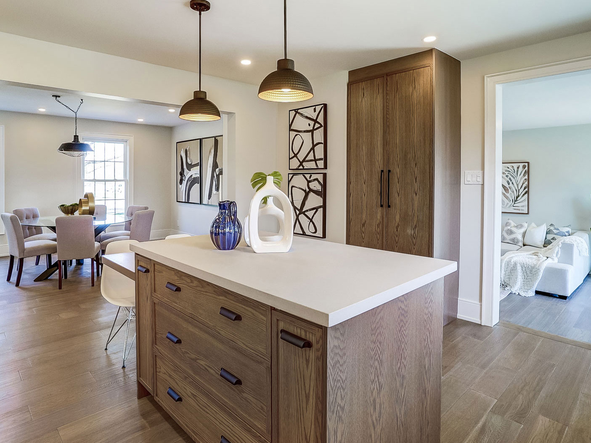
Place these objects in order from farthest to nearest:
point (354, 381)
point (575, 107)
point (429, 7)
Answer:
point (575, 107) > point (429, 7) > point (354, 381)

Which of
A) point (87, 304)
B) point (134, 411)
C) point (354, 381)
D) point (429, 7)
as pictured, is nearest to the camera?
point (354, 381)

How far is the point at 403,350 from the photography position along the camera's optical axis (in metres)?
1.39

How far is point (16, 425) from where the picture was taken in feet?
6.29

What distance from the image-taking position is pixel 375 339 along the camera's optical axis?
4.14 feet

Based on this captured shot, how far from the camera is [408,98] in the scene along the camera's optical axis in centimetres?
324

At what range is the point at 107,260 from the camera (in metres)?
2.40

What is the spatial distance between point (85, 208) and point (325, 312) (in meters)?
5.09

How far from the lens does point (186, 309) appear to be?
1668mm

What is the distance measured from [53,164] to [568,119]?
8.12 meters

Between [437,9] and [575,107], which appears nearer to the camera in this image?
[437,9]

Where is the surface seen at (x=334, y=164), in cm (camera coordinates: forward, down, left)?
(398, -61, -41)

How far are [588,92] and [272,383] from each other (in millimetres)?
4549

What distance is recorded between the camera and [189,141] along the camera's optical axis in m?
7.34

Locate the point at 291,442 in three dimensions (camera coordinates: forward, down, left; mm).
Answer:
(1205, 712, 13)

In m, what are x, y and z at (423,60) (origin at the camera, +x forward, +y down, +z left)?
(3.15, -1.36, -1.08)

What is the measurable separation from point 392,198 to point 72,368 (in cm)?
281

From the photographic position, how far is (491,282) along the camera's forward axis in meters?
3.27

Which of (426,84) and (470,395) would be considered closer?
(470,395)

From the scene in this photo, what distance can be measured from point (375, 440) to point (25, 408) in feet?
6.36

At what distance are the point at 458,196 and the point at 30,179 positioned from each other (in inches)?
257

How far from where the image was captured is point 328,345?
3.48ft

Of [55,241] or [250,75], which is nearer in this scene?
[250,75]
